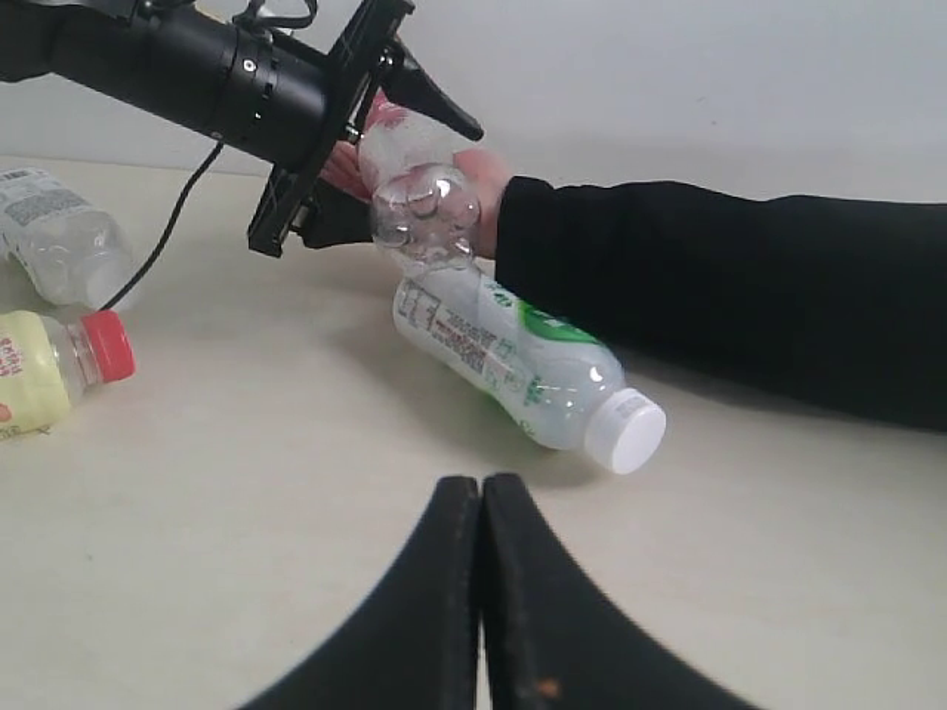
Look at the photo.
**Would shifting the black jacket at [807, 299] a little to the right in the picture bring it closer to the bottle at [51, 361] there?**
No

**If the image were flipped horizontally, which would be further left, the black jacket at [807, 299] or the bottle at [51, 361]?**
The black jacket

